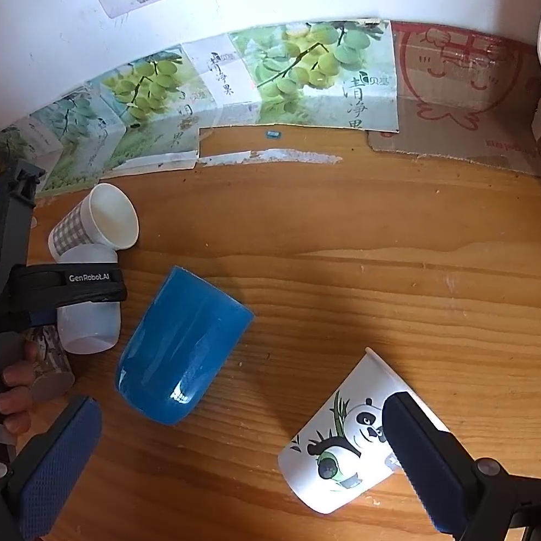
Input: Before I pick it up, is the blue cup at (178, 343) wider than 4 inches?
[a] Yes [b] No
Output: b
Input: Determine whether the blue cup at (178, 343) or the panda cup at (353, 448) is closer to the camera.
[a] the panda cup [b] the blue cup
Output: a
